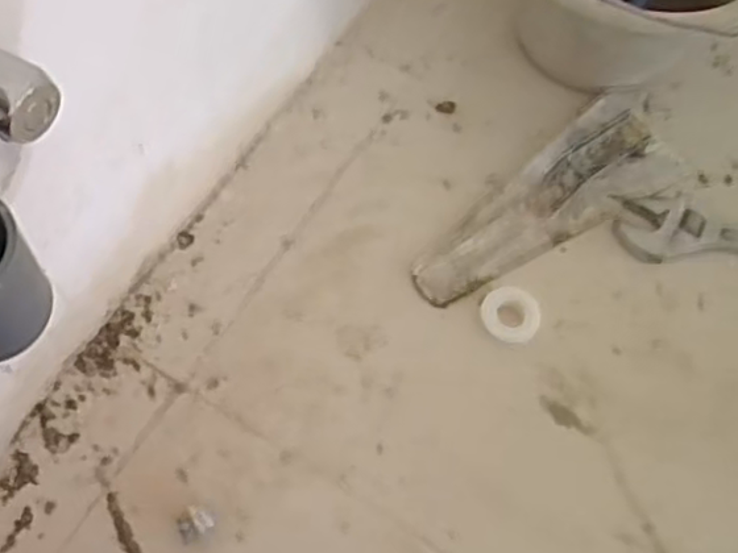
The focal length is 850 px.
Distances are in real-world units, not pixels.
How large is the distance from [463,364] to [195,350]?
8.98 inches

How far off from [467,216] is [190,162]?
256mm

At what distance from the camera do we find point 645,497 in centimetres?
69.6

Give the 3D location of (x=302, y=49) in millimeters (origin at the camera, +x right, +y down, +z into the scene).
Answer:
(-64, -219, 806)

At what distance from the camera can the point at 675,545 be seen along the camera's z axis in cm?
68.3

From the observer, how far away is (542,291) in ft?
2.495

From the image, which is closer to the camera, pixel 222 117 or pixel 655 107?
pixel 222 117

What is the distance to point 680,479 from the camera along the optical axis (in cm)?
70.1

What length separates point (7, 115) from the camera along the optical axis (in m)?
0.340

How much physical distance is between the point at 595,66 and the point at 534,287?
22.5 cm

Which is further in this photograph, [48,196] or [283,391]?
[283,391]

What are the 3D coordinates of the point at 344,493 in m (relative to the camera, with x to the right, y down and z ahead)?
(-0.020, 0.171, 0.676)

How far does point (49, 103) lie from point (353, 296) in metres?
0.426

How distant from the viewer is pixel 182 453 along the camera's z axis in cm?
68.5

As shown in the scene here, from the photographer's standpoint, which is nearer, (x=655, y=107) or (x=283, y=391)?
(x=283, y=391)

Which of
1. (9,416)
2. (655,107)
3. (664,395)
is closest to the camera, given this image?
(9,416)

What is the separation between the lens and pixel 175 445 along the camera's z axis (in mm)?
688

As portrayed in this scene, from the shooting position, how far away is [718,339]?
0.748 meters

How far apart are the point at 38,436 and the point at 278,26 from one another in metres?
0.399

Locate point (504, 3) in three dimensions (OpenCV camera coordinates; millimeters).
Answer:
(145, -294, 911)

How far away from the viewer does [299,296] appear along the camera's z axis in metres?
0.749

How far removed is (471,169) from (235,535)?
1.288 ft

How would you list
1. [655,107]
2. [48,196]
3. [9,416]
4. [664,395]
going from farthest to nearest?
[655,107] > [664,395] > [9,416] > [48,196]
